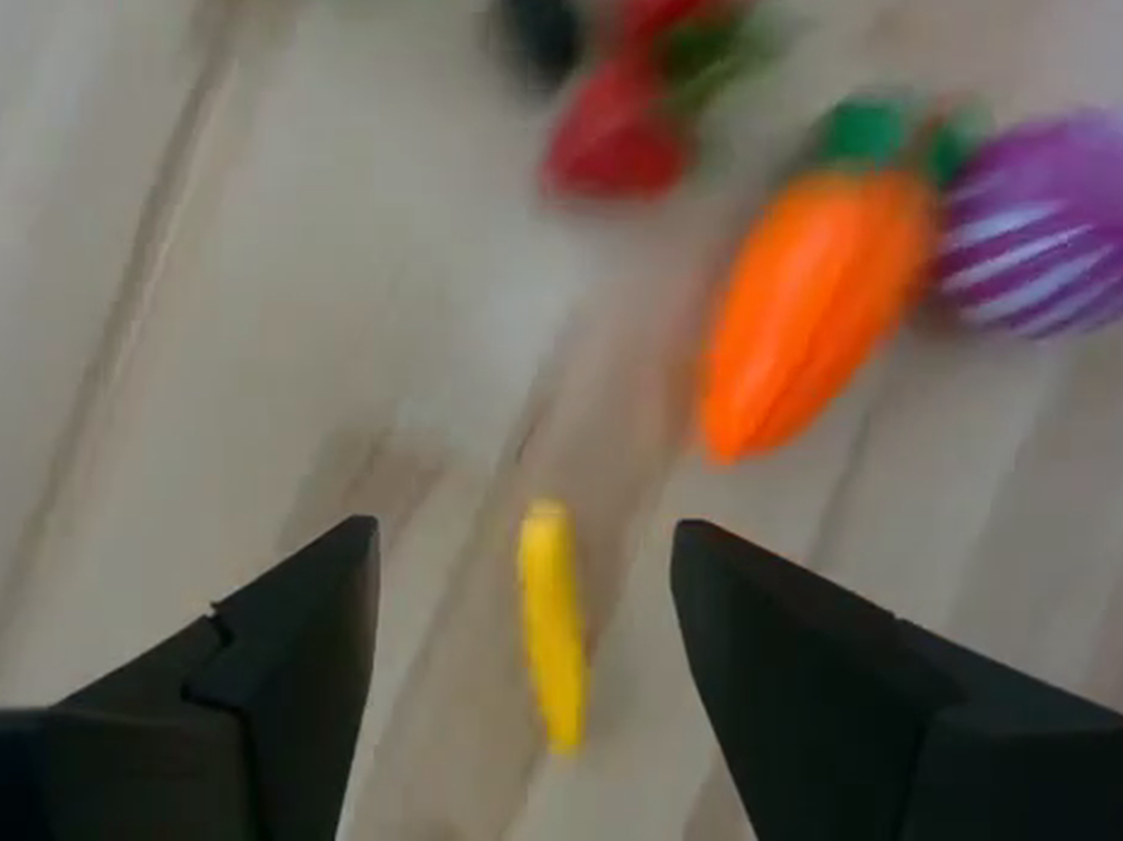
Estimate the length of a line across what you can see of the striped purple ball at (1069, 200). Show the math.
True size ≈ 4.8 cm
Endpoints: (1053, 333), (1081, 114)
Apparent size = √((1081 − 1053)² + (333 − 114)²) = 221 px
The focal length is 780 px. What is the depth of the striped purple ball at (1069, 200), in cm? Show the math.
Distance from the camera = focal length × true size / apparent size = 780 × 4.8 / 221 = 16.9 cm
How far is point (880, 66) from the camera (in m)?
0.219
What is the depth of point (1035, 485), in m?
0.226
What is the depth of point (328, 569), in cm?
8.6
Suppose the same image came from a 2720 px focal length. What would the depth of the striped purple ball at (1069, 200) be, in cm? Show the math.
Distance from the camera = focal length × true size / apparent size = 2720 × 4.8 / 221 = 59.1 cm
